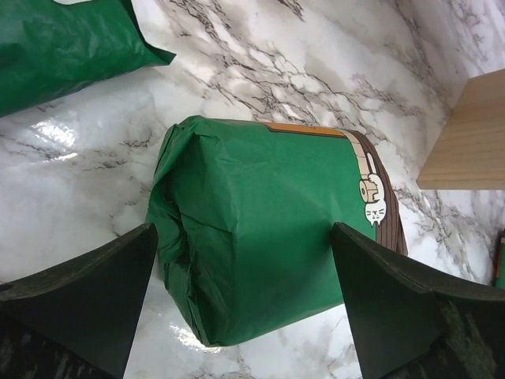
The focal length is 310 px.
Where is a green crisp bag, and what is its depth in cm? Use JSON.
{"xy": [249, 197], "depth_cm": 12.4}
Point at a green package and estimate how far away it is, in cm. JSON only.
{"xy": [58, 49], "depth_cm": 14.1}
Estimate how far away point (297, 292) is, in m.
0.140
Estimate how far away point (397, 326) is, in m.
0.082
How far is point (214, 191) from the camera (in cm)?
12.1
